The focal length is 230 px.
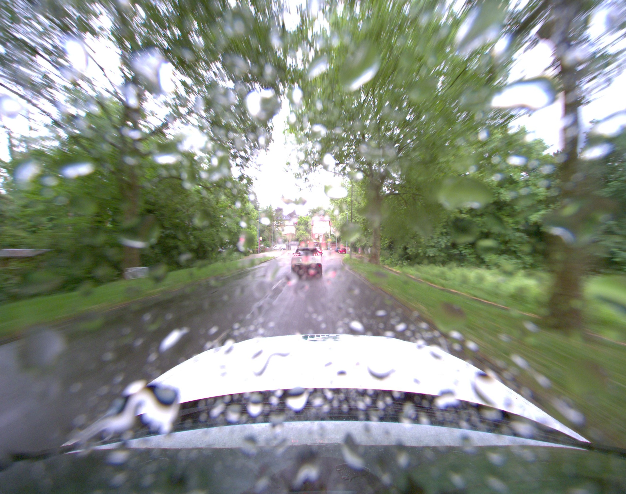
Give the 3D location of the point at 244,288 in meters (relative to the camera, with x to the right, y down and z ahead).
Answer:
(-2.72, 1.56, 8.69)

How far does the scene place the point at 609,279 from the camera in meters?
15.7

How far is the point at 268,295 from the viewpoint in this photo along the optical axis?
743 cm

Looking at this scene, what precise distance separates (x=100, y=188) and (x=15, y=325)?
64.7ft

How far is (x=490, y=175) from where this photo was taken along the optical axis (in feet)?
26.2

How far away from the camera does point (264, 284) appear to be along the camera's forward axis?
30.7 feet

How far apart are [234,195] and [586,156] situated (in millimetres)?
21233

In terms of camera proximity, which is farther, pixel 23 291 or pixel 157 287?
pixel 23 291

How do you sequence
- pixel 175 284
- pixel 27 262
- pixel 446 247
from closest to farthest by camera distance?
pixel 175 284 < pixel 27 262 < pixel 446 247

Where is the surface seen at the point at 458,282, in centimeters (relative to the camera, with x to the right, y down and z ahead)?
(1042, 272, 1735)

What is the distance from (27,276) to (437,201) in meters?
25.8

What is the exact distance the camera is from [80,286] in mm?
13597

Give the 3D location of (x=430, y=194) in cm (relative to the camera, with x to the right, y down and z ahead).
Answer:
(769, -342, 1597)

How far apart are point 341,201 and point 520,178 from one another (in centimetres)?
3586

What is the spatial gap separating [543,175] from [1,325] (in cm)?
3399

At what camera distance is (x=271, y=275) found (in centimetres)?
1254

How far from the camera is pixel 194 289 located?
8830mm

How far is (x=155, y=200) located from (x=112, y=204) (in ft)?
11.2

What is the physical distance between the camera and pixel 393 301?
6.49 metres

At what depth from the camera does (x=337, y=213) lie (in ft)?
201

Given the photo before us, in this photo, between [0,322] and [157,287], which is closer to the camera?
[0,322]

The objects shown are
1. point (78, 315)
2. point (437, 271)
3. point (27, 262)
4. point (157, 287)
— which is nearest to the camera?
point (78, 315)

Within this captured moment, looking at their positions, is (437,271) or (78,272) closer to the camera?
(78,272)
